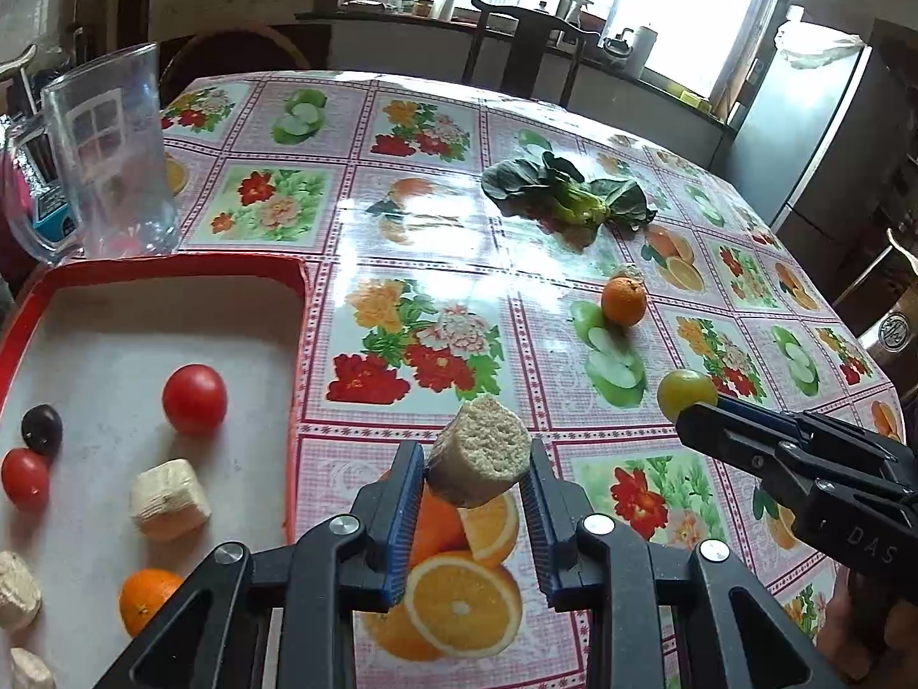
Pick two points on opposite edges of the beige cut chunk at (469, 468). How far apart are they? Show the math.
True size ≈ 3.2 cm
Edge pixels: (446, 500), (513, 413)
Apparent size = √((513 − 446)² + (500 − 413)²) = 110 px
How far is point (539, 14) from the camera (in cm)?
97.0
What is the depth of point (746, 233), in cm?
42.8
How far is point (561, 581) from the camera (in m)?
0.07
